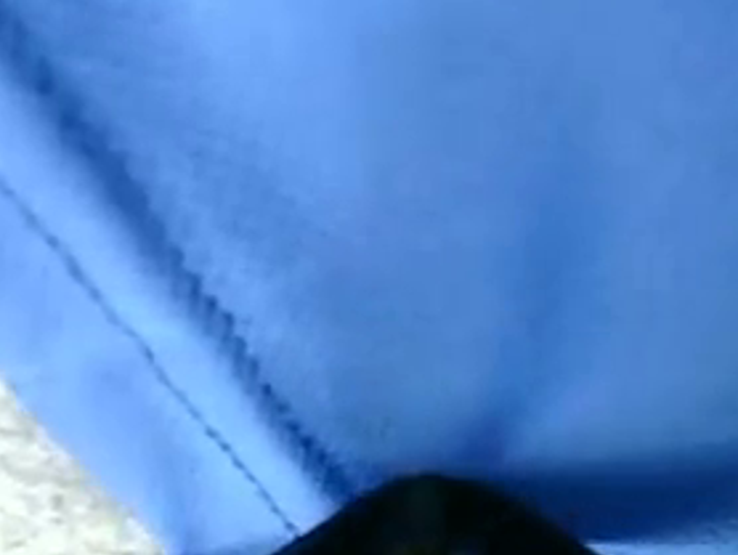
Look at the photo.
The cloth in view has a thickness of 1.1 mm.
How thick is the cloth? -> 1.1 mm
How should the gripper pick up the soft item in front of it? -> Pinch it gently by the stitched edge and lift slowly so it doesn't snag or bunch up.
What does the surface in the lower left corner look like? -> It is a pale, whitish surface with a rough, mottled texture.
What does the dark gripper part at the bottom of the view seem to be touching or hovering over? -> Blue fabric
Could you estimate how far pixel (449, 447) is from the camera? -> 11.7 centimetres.
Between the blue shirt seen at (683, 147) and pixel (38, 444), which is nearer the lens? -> The blue shirt seen at (683, 147).
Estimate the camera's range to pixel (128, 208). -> 10.3 centimetres.
